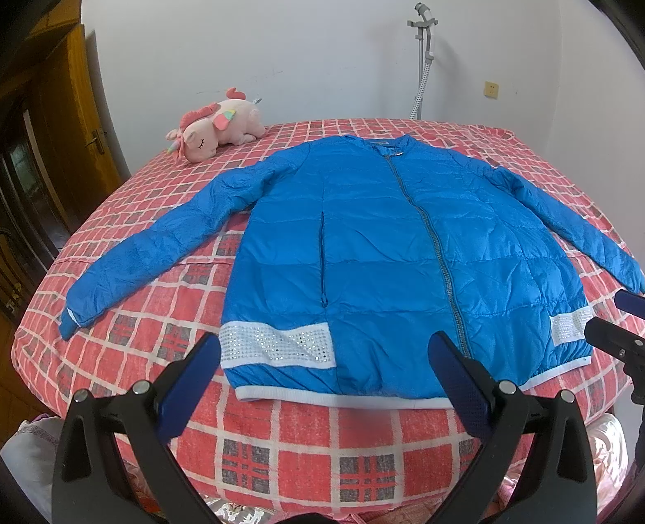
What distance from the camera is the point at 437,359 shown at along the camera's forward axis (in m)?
0.10

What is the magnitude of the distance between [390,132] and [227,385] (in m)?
0.74

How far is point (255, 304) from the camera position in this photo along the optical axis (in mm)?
225

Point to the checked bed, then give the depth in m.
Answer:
(307, 451), 0.151 m

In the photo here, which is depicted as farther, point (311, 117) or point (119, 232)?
point (311, 117)

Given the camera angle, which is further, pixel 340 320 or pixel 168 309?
pixel 168 309

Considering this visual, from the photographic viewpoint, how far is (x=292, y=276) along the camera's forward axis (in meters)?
0.25

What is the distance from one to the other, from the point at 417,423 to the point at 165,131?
172.4 cm

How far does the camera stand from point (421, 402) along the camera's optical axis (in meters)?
0.16

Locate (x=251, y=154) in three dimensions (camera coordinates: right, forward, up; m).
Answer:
(-0.180, 0.584, 0.273)

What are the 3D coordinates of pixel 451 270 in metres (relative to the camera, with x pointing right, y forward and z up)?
(0.135, 0.239, -0.009)

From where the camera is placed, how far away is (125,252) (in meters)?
0.30

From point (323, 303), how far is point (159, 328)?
7.46 inches

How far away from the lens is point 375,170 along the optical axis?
16.73 inches

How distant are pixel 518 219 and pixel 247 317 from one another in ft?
1.27

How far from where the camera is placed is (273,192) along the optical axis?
378mm

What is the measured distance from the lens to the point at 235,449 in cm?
15.1

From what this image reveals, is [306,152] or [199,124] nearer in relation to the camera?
[306,152]
